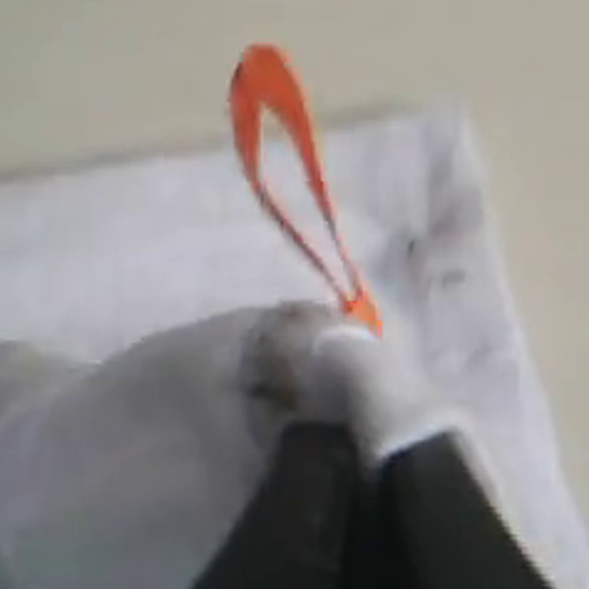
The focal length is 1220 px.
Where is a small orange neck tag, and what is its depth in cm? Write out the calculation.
Location: (267, 83)
Opposite edges: (264, 206), (327, 184)
Apparent span = sqrt((327 - 264)^2 + (206 - 184)^2) = 67 px
Real span: about 1.6 cm
Distance from the camera = focal length * real span / apparent span = 1220 * 1.6 / 67 = 29.1 cm
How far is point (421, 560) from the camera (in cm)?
8.9
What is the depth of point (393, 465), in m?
0.105
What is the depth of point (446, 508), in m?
0.097
